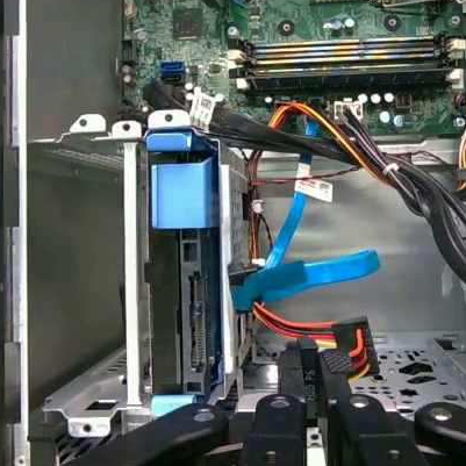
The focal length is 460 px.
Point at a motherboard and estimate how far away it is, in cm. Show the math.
Pixel: (257, 9)
Edges: (124, 23), (464, 23)
Size in pixels = 464 - 124 = 340 px
Real size ≈ 24.2 cm
Depth = focal length · real size / size in pixels = 460 · 24.2 / 340 = 32.7 cm
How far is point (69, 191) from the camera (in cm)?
25.2
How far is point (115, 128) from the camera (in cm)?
18.8
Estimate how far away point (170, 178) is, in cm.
18.5
